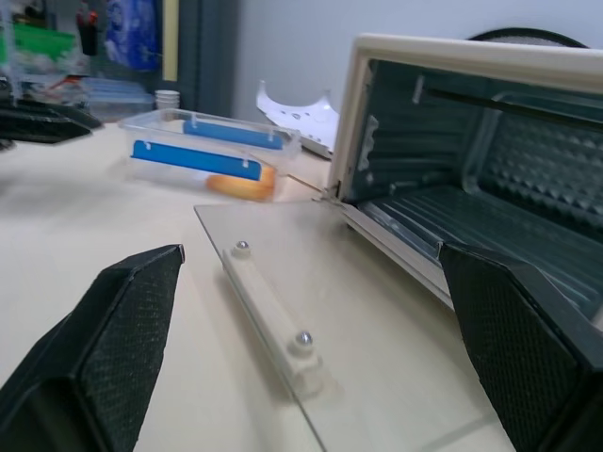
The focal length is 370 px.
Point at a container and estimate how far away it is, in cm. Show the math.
Position in the image: (181, 148)
Edge pixels: (128, 139), (287, 167)
Apparent size = sqrt((287 - 128)^2 + (167 - 139)^2) = 161 px
True size: about 18.4 cm
Distance from the camera = focal length * true size / apparent size = 370 * 18.4 / 161 = 42.3 cm
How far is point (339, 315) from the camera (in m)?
0.265
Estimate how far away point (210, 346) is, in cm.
22.8
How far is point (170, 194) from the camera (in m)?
0.436
